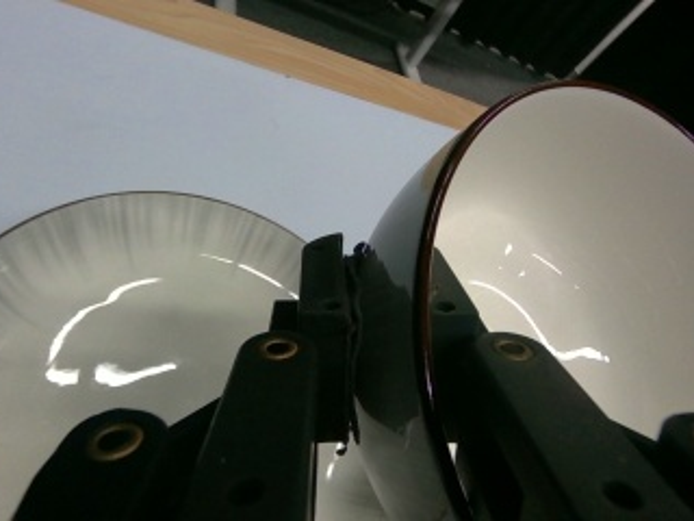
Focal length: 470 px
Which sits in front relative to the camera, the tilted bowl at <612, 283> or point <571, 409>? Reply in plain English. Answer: Of the tilted bowl at <612, 283> and point <571, 409>, the lower depth value goes to point <571, 409>.
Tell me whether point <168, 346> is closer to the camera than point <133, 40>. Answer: Yes.
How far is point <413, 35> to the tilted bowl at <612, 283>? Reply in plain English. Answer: The estimated distance from the tilted bowl at <612, 283> to point <413, 35> is 215.5 cm.
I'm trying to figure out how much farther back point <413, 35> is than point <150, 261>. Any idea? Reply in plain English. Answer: The camera's distance to point <413, 35> is greater than its distance to point <150, 261> by 186.5 cm.
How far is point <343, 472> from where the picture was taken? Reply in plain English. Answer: The estimated depth of point <343, 472> from the camera is 19.9 cm.
